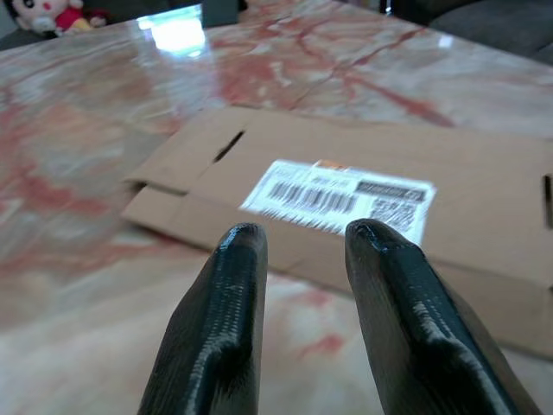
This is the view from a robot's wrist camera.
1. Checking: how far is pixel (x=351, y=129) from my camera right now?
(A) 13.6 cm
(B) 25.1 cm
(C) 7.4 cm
B
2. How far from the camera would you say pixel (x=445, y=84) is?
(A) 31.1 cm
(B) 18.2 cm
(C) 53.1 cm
A
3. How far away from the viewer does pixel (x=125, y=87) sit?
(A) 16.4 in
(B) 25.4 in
A
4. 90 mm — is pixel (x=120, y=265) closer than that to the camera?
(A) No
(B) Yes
A
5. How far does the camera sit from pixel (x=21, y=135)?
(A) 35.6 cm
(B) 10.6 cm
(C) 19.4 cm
A
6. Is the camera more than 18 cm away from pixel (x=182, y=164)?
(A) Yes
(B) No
A
